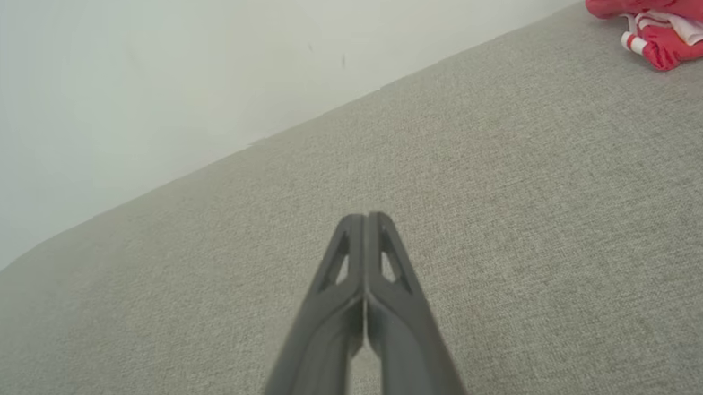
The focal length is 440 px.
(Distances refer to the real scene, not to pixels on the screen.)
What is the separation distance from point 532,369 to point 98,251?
1.268 feet

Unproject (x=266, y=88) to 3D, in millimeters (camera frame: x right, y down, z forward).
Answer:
(-122, -159, 654)

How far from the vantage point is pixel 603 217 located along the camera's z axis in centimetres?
19.0

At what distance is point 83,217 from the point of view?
0.811 m

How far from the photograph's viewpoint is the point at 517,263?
0.632 ft

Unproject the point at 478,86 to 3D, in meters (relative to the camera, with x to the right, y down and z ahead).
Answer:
(0.100, -0.088, 0.344)

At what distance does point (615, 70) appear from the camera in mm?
271

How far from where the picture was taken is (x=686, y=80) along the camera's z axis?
0.233 metres

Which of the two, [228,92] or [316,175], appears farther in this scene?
[228,92]

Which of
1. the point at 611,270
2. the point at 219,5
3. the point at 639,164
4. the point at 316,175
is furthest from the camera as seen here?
the point at 219,5

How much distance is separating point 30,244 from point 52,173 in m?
0.196

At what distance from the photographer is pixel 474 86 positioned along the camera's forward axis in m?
0.347

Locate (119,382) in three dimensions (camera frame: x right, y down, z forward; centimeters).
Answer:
(-13.0, 10.4, 24.9)

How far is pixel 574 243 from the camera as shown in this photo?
18.7cm

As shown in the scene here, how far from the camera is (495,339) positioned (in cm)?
17.1

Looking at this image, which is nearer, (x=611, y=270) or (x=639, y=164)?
(x=611, y=270)

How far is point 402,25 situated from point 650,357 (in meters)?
0.531

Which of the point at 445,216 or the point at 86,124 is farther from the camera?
the point at 86,124

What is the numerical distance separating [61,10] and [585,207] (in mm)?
708

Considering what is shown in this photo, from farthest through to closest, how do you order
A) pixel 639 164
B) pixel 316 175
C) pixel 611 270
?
1. pixel 316 175
2. pixel 639 164
3. pixel 611 270

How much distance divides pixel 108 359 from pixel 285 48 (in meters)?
0.469

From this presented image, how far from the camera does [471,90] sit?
340mm

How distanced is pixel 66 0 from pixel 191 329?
0.574 meters
